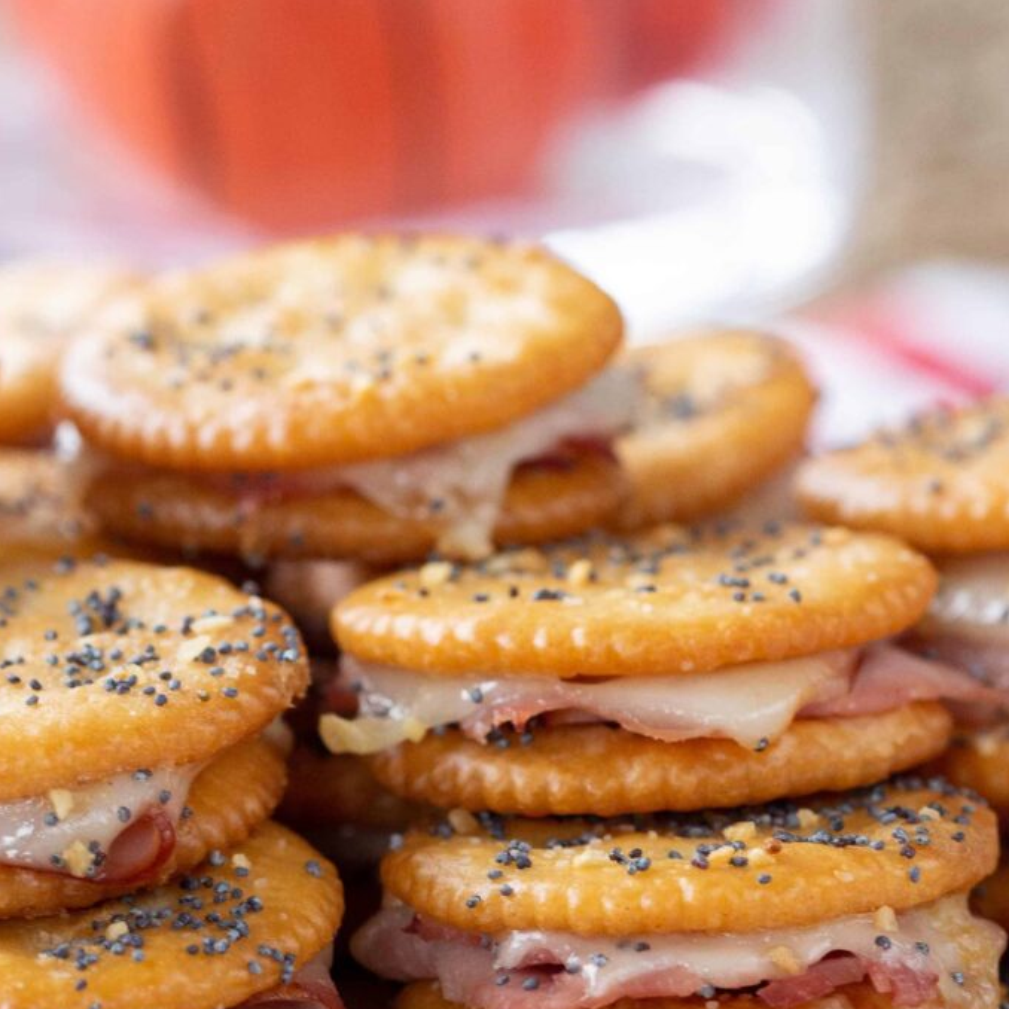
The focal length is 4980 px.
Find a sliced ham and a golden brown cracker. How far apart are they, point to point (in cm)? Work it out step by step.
Sliced ham: pixel (685, 963), depth ≈ 37.1 cm
Golden brown cracker: pixel (337, 350), depth ≈ 41.3 cm
Gap across the image ≈ 5.4 cm
Depth gap = 41.3 - 37.1 = 4.2 cm
Distance = √(gap across the image² + depth gap²) = √(5.4² + 4.2²) = 6.8 cm
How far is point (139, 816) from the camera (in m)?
0.370
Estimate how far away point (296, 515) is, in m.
0.405
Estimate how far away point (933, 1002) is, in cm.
37.7
